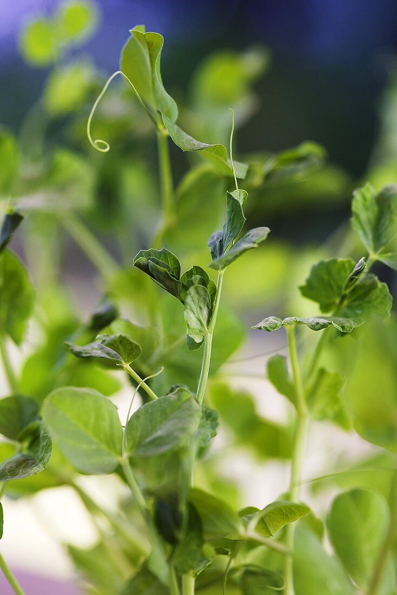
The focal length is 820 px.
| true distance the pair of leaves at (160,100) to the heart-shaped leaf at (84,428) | 11.8cm |
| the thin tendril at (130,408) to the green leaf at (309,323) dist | 6.5cm |
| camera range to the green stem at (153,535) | 25.5cm |
